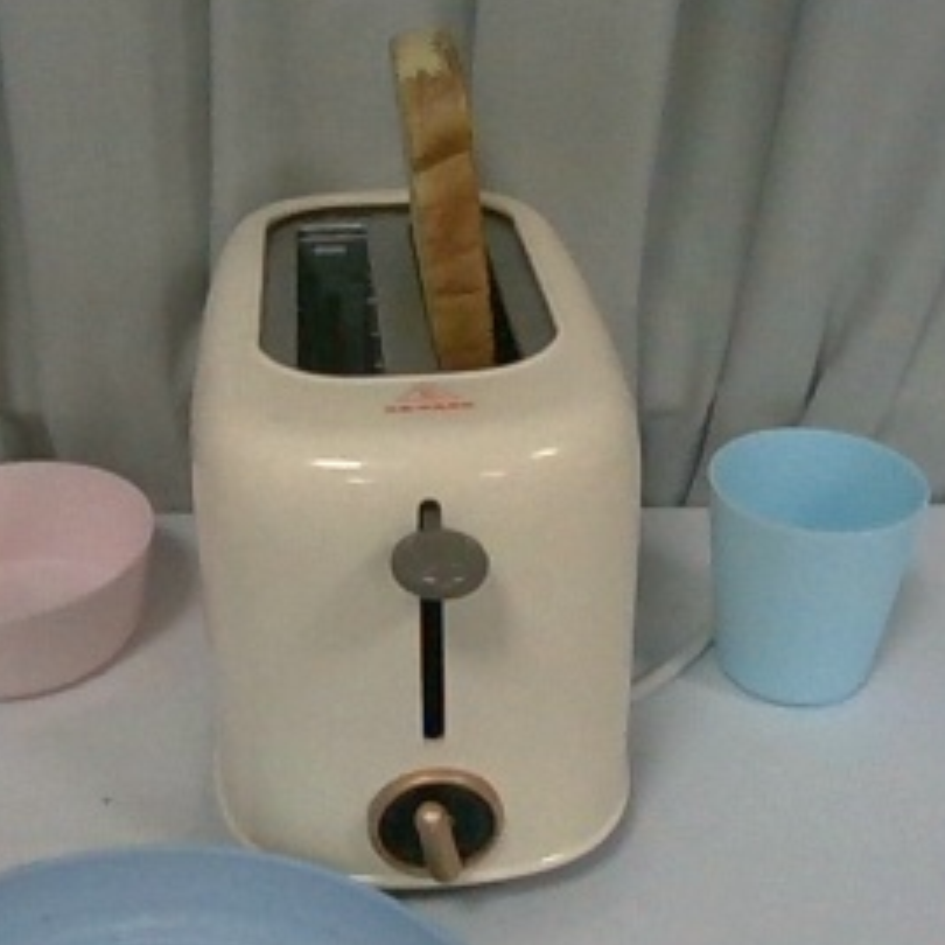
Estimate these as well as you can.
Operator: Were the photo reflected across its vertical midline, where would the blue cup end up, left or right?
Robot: left
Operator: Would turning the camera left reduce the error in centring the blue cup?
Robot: no
